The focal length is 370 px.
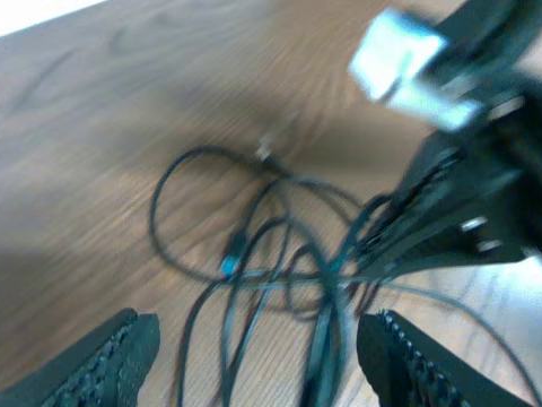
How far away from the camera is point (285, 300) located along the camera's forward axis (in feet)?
1.074

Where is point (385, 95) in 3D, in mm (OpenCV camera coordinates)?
(38, -36, 123)

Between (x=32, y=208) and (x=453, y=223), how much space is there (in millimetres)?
320

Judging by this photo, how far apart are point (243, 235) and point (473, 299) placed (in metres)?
0.250

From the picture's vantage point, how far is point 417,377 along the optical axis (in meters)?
0.064

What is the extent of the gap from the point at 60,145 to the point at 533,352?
510mm

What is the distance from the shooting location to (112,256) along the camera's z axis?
1.001ft

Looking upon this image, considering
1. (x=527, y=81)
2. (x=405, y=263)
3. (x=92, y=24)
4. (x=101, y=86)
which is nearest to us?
(x=527, y=81)

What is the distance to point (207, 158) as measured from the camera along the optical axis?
391 mm

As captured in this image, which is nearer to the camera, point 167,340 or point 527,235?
point 527,235

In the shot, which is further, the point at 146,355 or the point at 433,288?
the point at 433,288

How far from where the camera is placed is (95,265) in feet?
0.974

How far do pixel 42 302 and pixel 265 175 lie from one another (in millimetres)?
237

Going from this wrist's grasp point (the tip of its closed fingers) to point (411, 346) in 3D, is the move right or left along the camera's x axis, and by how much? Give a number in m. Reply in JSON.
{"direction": "right", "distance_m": 0.032}

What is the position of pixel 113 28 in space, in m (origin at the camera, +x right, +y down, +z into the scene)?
(-0.205, -0.228, 0.469)

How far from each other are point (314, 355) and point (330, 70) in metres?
0.409

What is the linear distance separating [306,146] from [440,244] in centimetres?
27.1

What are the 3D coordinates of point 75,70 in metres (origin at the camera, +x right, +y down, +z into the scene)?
(-0.224, -0.152, 0.409)

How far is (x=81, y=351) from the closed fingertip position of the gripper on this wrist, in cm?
4.2

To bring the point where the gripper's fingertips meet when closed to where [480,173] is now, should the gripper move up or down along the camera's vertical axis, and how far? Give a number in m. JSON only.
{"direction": "up", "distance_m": 0.046}

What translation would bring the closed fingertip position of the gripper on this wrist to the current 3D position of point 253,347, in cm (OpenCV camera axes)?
(-1.0, 8.3, 20.2)

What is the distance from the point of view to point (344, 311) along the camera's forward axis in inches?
13.09

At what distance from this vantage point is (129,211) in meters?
0.331

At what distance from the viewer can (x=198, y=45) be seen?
497mm

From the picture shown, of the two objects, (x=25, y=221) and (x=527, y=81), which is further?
(x=25, y=221)

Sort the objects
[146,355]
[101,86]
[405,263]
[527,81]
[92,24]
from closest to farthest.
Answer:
[146,355]
[527,81]
[405,263]
[101,86]
[92,24]

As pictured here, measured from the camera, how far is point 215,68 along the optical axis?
0.479 m
